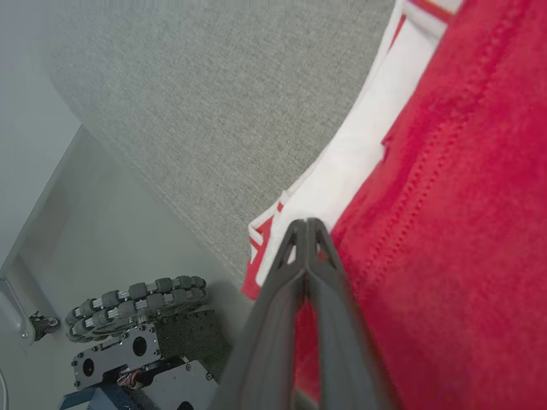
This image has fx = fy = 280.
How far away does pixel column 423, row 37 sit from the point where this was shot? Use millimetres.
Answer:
About 103 mm
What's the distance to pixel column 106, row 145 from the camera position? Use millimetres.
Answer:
About 216 mm
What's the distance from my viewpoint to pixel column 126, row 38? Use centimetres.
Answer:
About 19.9 cm
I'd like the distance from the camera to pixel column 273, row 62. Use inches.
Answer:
About 5.5 in
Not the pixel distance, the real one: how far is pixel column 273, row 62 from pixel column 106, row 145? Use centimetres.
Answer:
About 14.8 cm
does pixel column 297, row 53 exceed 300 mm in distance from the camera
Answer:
No
